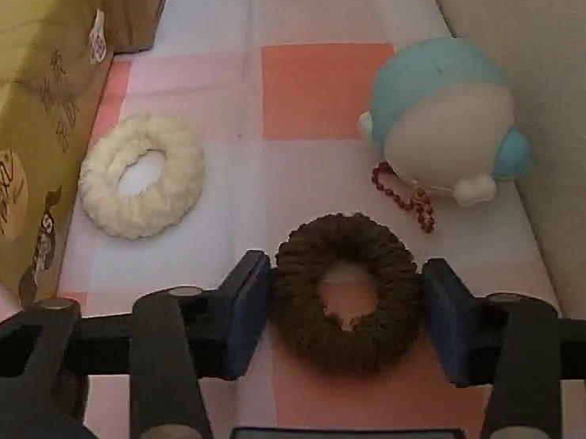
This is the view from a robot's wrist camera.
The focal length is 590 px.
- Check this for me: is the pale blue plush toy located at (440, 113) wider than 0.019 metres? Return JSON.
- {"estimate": true}
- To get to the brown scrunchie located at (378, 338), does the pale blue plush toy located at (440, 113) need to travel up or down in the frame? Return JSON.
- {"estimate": "down"}
